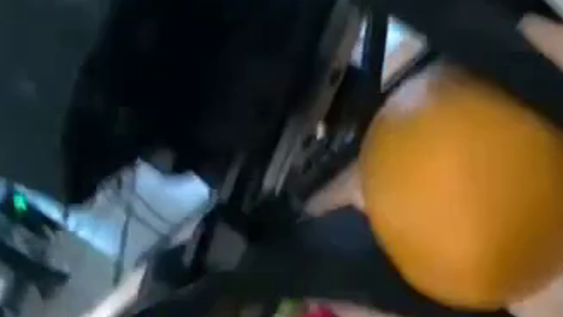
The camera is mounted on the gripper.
### How far forward, along the gripper's axis, is the yellow-orange lemon-sized fruit seen at <470, 195> from the tips of the jaws?
1.7 centimeters.

### Tell me if the tool tip is pointed at the yellow-orange lemon-sized fruit seen at <470, 195> with no more than 1 centimeter of miss. Yes or no?
No.

